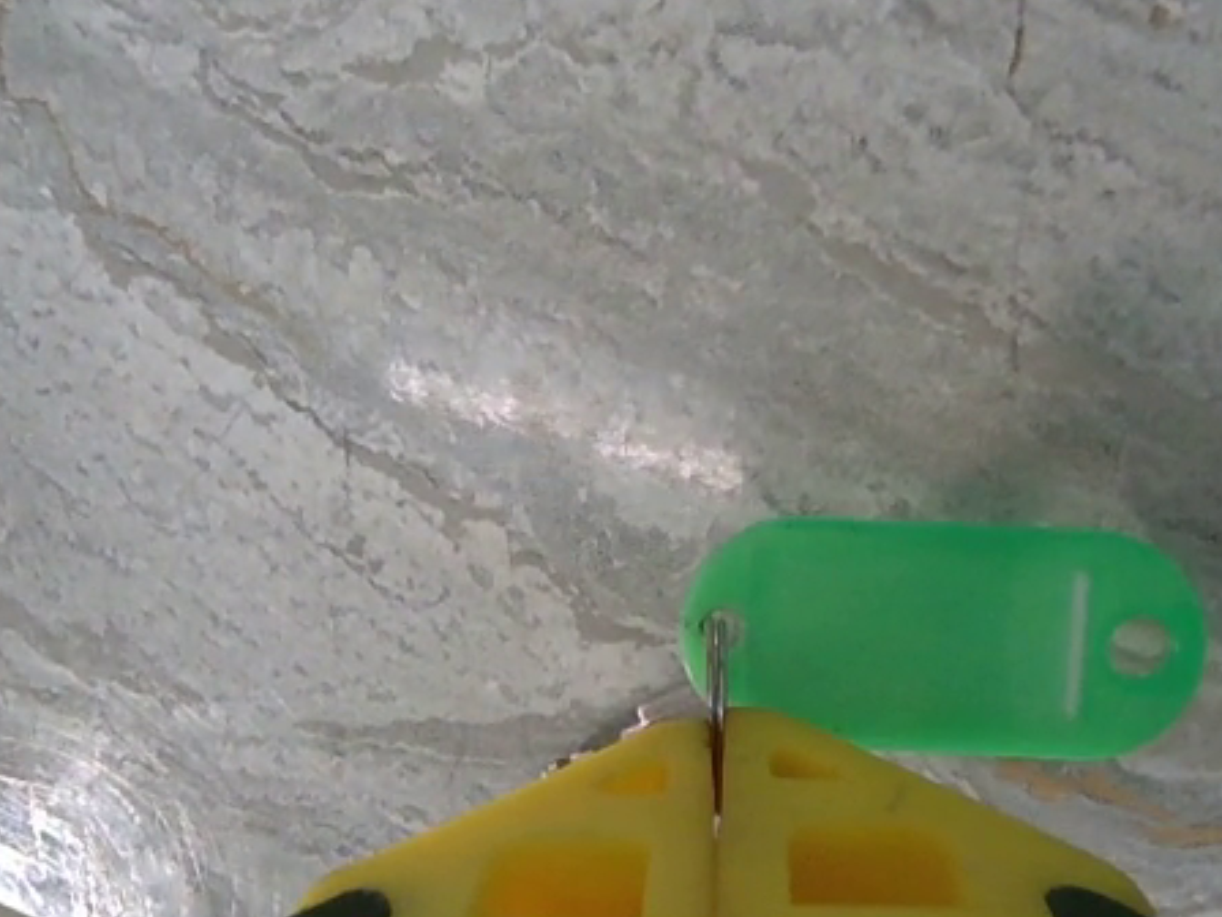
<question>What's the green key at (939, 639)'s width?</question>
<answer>2.1 cm</answer>
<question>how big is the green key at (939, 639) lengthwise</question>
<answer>4.8 cm</answer>
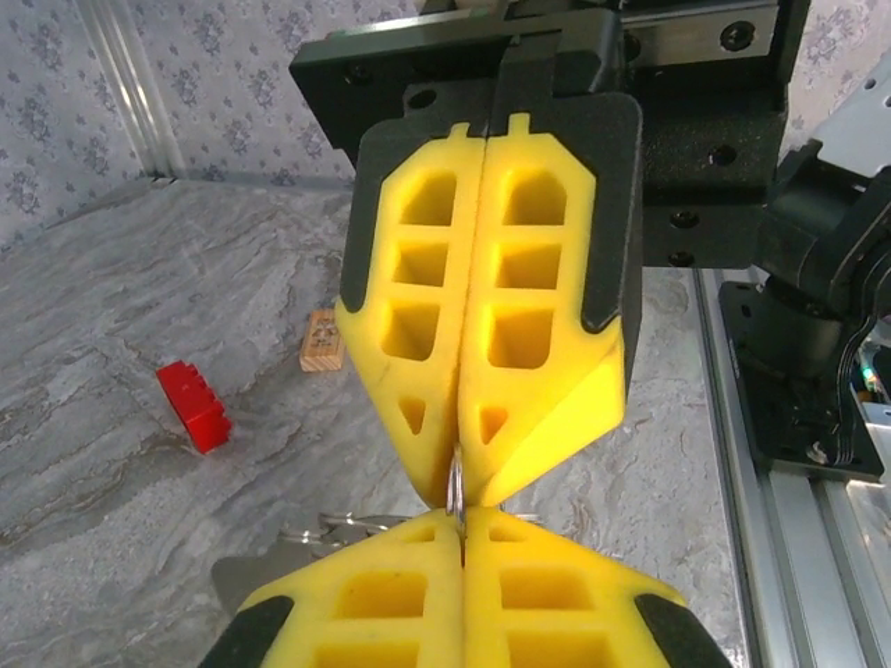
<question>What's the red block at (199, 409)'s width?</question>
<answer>2.5 cm</answer>
